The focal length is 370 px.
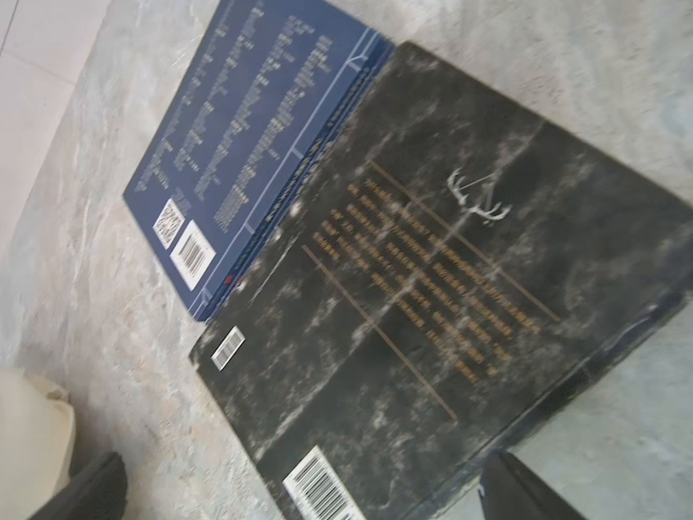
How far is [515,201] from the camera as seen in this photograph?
153 mm

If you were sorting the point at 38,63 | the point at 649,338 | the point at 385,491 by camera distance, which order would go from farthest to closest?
the point at 38,63 > the point at 385,491 > the point at 649,338

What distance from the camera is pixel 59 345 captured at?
373 mm

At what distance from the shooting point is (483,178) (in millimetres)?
159

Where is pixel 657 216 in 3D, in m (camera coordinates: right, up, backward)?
(0.100, 0.014, -0.133)

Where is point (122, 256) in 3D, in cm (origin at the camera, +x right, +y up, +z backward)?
(-20.7, 0.3, -32.4)

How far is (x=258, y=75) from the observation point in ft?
0.707

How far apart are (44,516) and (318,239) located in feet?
0.481

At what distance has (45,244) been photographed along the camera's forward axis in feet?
1.368

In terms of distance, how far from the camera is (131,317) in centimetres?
30.9

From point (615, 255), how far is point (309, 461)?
0.504 ft

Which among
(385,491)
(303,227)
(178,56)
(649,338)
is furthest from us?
(178,56)

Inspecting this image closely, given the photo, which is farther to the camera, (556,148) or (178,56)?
(178,56)

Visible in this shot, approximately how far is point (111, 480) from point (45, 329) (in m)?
0.430

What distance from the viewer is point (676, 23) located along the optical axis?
14.8 cm

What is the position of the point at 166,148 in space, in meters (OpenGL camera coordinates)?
(-0.131, 0.075, -0.256)

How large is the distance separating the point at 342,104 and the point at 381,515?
0.594 ft

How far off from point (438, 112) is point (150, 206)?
20.7 cm

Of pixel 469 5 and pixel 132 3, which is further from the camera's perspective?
pixel 132 3

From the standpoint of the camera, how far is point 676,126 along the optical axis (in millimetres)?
146

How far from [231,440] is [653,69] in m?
0.272

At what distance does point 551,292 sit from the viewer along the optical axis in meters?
0.144

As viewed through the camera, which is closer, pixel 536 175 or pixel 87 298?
pixel 536 175
